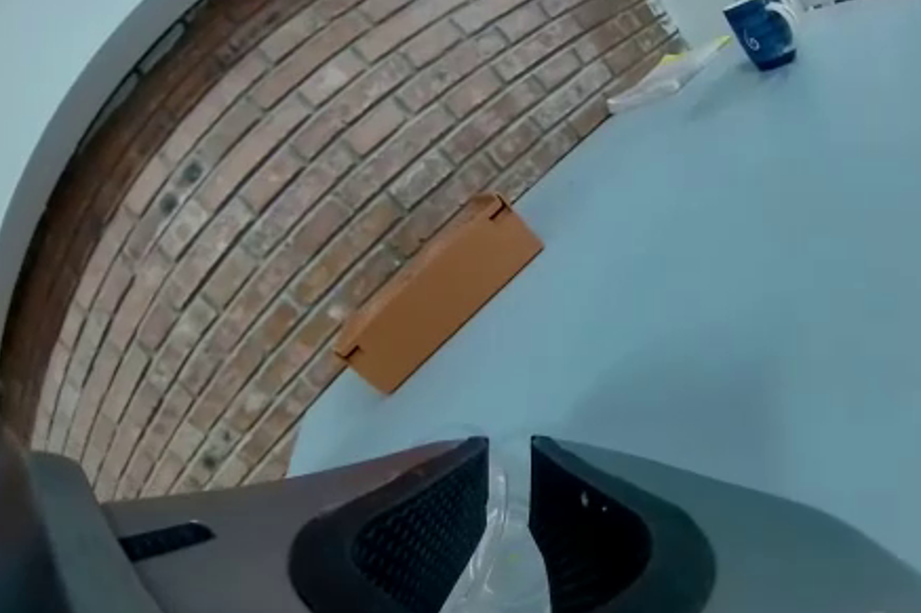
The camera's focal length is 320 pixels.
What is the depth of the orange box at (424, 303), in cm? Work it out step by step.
Real span ≈ 23.7 cm
Endpoints: (356, 370), (516, 215)
Apparent span = sqrt((516 - 356)^2 + (370 - 215)^2) = 223 px
Depth = focal length * real span / apparent span = 320 * 23.7 / 223 = 34.0 cm
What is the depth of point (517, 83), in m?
0.551
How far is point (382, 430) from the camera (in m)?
0.294
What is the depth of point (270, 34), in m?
0.387
